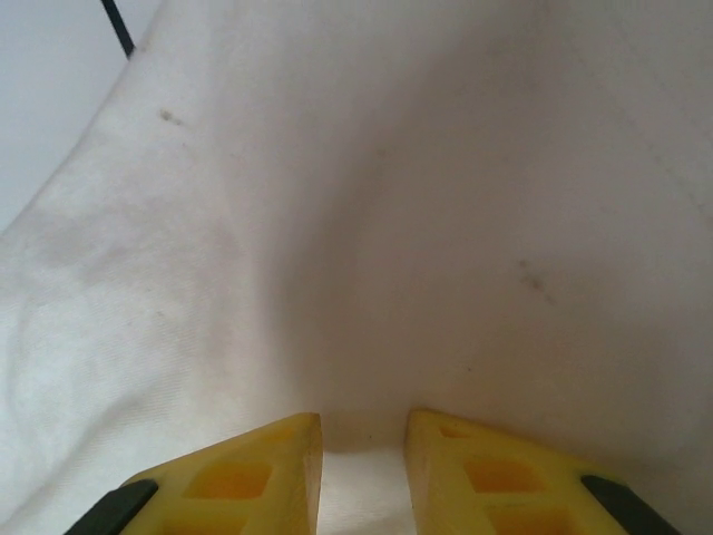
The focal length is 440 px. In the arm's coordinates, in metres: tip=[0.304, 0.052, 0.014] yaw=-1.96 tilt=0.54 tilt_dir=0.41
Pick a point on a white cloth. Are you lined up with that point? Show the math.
White cloth: at (358, 212)
Spot straight below the gripper: (373, 426)
Error right in the picture: about -0.001 m
Error up in the picture: about 0.046 m
Picture right, in the arm's axes = (cos(yaw), sin(yaw)) = (cos(-1.96), sin(-1.96)) = (-0.379, -0.925)
Picture up, in the arm's axes = (-sin(yaw), cos(yaw)) = (0.925, -0.379)
Move = error right * picture right + error up * picture up = -0.001 * (-0.379, -0.925) + 0.046 * (0.925, -0.379) = (0.043, -0.017) m
New position = tip + move = (0.304, 0.052) + (0.043, -0.017) = (0.347, 0.035) m
Length of the move = sqrt(0.043^2 + (-0.017)^2) = 0.046 m
Lined up (within 0.02 m)? 0.046 >= 0.02, so no
